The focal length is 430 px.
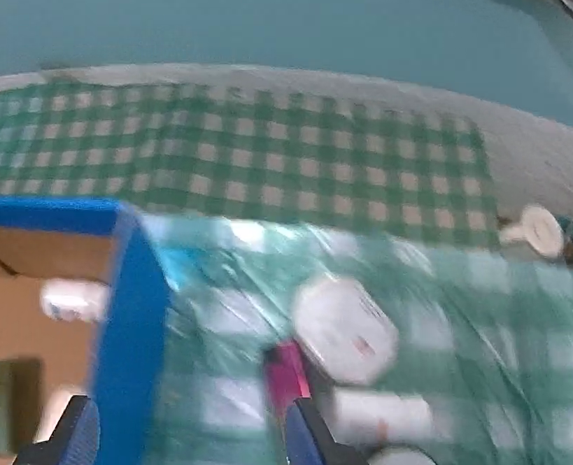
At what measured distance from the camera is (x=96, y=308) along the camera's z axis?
0.246m

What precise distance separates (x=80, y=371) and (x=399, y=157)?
0.672 meters

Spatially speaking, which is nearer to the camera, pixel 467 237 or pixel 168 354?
pixel 168 354

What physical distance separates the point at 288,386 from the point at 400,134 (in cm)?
65.5

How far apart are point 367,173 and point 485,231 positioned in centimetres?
23.4

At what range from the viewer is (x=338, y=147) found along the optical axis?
2.553 ft

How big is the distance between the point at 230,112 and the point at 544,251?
2.388 feet

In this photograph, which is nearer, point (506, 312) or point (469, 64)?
point (506, 312)

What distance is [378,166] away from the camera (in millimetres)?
768

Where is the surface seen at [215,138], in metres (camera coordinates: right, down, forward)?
(-0.123, -0.170, 0.760)

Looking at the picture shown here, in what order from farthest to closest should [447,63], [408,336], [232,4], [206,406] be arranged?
[447,63] > [232,4] > [408,336] > [206,406]

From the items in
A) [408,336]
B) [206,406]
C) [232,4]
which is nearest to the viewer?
[206,406]

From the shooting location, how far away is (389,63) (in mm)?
751

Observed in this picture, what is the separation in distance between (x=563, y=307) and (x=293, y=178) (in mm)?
519

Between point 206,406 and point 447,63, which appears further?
point 447,63

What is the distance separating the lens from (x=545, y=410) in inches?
10.03

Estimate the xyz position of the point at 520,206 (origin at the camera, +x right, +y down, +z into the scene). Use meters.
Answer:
(0.627, -0.089, 1.033)

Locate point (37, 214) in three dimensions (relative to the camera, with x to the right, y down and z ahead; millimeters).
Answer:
(-119, -12, 185)

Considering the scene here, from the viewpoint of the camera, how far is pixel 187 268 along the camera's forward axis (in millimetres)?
286

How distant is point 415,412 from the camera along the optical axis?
0.738ft

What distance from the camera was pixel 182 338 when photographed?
0.263 metres

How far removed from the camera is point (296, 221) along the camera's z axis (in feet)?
2.325

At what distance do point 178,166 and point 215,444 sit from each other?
1.847 ft
